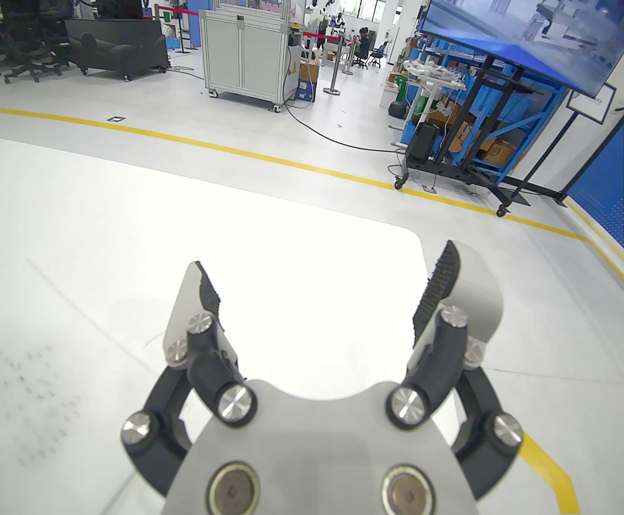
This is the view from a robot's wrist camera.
Q1. Need to know how much deeper the spot at pixel x=115, y=75 is than the spot at pixel x=122, y=362.
A1. roughly 2.72 m

Q2. What depth does the camera see the spot at pixel x=132, y=66 at?
A2. roughly 2.78 m

Q3. how far is it the spot at pixel x=279, y=143 to the spot at pixel x=132, y=66
A3. roughly 2.49 m

Q4. Give me the depth of the spot at pixel x=477, y=124.
A4. roughly 2.07 m

